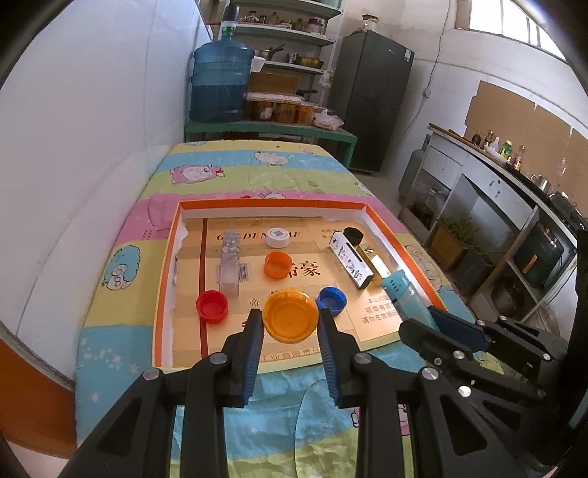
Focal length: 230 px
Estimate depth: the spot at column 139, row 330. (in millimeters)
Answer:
173 millimeters
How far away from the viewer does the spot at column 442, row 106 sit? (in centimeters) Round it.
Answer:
135 centimeters
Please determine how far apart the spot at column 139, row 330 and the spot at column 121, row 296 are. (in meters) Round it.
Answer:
0.05 meters
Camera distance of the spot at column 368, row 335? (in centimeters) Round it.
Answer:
22 centimeters
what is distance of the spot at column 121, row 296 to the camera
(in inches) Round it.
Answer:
8 inches
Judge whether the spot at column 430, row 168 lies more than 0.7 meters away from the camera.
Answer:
Yes
